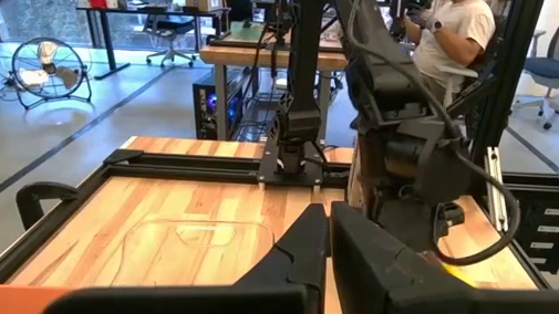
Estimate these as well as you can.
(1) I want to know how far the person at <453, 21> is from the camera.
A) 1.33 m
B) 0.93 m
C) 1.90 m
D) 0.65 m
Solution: C)
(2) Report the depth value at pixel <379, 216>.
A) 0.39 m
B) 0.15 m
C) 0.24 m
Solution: A)
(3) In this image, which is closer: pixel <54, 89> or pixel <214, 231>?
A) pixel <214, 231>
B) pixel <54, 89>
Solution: A)
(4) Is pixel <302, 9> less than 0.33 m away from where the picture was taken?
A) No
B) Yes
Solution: A)
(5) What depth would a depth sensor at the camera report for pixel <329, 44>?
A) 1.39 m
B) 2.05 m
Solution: B)
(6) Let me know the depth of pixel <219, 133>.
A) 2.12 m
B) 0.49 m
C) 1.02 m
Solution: A)
